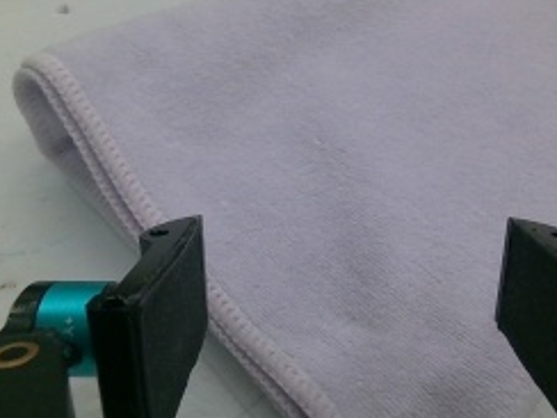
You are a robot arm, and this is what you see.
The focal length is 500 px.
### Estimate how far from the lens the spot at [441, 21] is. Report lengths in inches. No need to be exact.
About 8 inches

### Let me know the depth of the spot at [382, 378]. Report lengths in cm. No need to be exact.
About 13 centimetres

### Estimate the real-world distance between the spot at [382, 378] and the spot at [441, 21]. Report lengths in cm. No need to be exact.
About 16 centimetres

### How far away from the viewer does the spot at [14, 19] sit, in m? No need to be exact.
About 0.23 metres

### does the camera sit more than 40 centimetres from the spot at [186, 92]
No

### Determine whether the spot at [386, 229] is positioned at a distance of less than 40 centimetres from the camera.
Yes

